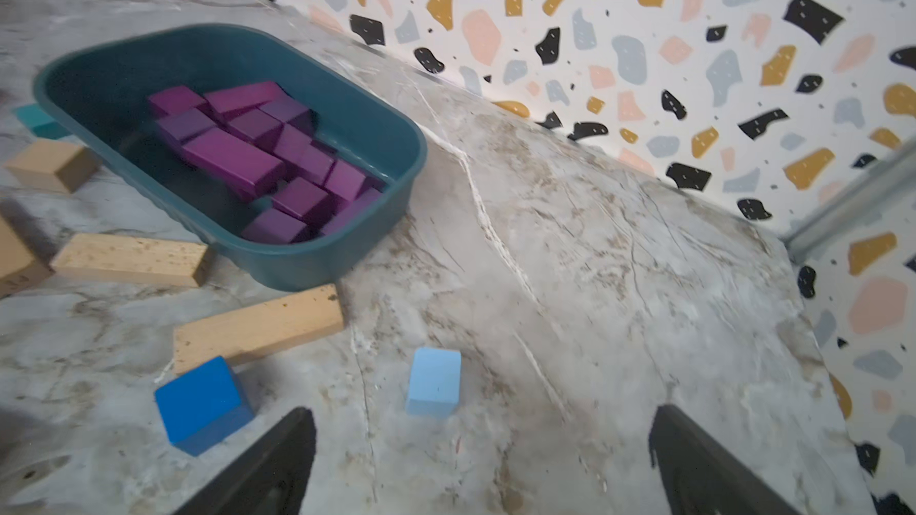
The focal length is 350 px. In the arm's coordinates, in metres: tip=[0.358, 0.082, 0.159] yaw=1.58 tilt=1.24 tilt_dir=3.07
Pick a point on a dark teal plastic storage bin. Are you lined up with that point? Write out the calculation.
Dark teal plastic storage bin: at (94, 90)
Where the gripper would land if lowered straight down: (427, 503)
Error right in the image ≈ -0.283 m
Error up in the image ≈ 0.215 m
Image right, in the arm's axes = (cos(yaw), sin(yaw)) = (cos(1.58), sin(1.58)) = (-0.009, 1.000)
Image up, in the arm's axes = (-sin(yaw), cos(yaw)) = (-1.000, -0.009)
Move = error right * image right + error up * image up = -0.283 * (-0.009, 1.000) + 0.215 * (-1.000, -0.009) = (-0.212, -0.285) m
New position = tip + move = (0.358, 0.082) + (-0.212, -0.285) = (0.146, -0.203) m
Distance to move = sqrt((-0.212)^2 + (-0.285)^2) = 0.355 m
Lined up (within 0.02 m)? 0.355 >= 0.02, so no
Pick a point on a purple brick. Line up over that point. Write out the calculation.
Purple brick: at (217, 151)
Where the gripper would land if lowered straight down: (427, 503)
Error right in the image ≈ -0.181 m
Error up in the image ≈ 0.180 m
Image right, in the arm's axes = (cos(yaw), sin(yaw)) = (cos(1.58), sin(1.58)) = (-0.009, 1.000)
Image up, in the arm's axes = (-sin(yaw), cos(yaw)) = (-1.000, -0.009)
Move = error right * image right + error up * image up = -0.181 * (-0.009, 1.000) + 0.180 * (-1.000, -0.009) = (-0.178, -0.183) m
New position = tip + move = (0.358, 0.082) + (-0.178, -0.183) = (0.180, -0.101) m
Distance to move = sqrt((-0.178)^2 + (-0.183)^2) = 0.255 m
Lined up to begin with (within 0.02 m)? 0.255 >= 0.02, so no
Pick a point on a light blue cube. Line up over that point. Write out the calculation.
Light blue cube: at (436, 372)
Where the gripper would land if lowered straight down: (427, 503)
Error right in the image ≈ -0.005 m (measured parallel to the ground, though from here the point appears right of the landing spot)
Error up in the image ≈ 0.056 m
Image right, in the arm's axes = (cos(yaw), sin(yaw)) = (cos(1.58), sin(1.58)) = (-0.009, 1.000)
Image up, in the arm's axes = (-sin(yaw), cos(yaw)) = (-1.000, -0.009)
Move = error right * image right + error up * image up = -0.005 * (-0.009, 1.000) + 0.056 * (-1.000, -0.009) = (-0.056, -0.006) m
New position = tip + move = (0.358, 0.082) + (-0.056, -0.006) = (0.302, 0.076) m
Distance to move = sqrt((-0.056)^2 + (-0.006)^2) = 0.056 m
Lined up to begin with (within 0.02 m)? 0.056 >= 0.02, so no
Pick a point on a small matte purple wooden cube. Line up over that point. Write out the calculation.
Small matte purple wooden cube: at (275, 228)
Where the gripper would land if lowered straight down: (427, 503)
Error right in the image ≈ -0.127 m
Error up in the image ≈ 0.134 m
Image right, in the arm's axes = (cos(yaw), sin(yaw)) = (cos(1.58), sin(1.58)) = (-0.009, 1.000)
Image up, in the arm's axes = (-sin(yaw), cos(yaw)) = (-1.000, -0.009)
Move = error right * image right + error up * image up = -0.127 * (-0.009, 1.000) + 0.134 * (-1.000, -0.009) = (-0.133, -0.128) m
New position = tip + move = (0.358, 0.082) + (-0.133, -0.128) = (0.225, -0.046) m
Distance to move = sqrt((-0.133)^2 + (-0.128)^2) = 0.185 m
Lined up to begin with (within 0.02 m)? 0.185 >= 0.02, so no
